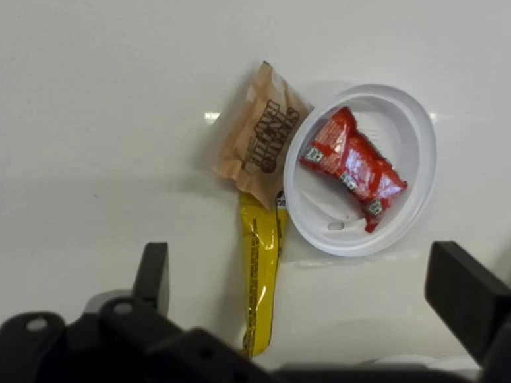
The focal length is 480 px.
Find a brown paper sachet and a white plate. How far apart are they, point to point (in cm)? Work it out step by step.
Brown paper sachet: at (275, 109), depth ≈ 23.9 cm
White plate: at (395, 122), depth ≈ 25.9 cm
Offset in the image plane ≈ 6.7 cm
Depth offset = 25.9 − 23.9 = 2.0 cm
Distance = √(offset in the image plane² + depth offset²) = √(6.7² + 2.0²) = 7.0 cm
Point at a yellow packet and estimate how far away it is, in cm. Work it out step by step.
Position in the image: (263, 222)
Edges: (263, 206), (266, 347)
Size in the image = √((266 − 263)² + (347 − 206)²) = 141 px
Real size ≈ 7.5 cm
Distance from the camera = focal length × real size ÷ size in the image = 480 × 7.5 ÷ 141 = 25.5 cm
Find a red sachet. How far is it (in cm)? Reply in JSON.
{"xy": [339, 155], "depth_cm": 24.4}
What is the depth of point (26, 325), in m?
0.105
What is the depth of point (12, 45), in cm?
21.4
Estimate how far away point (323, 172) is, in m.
0.244
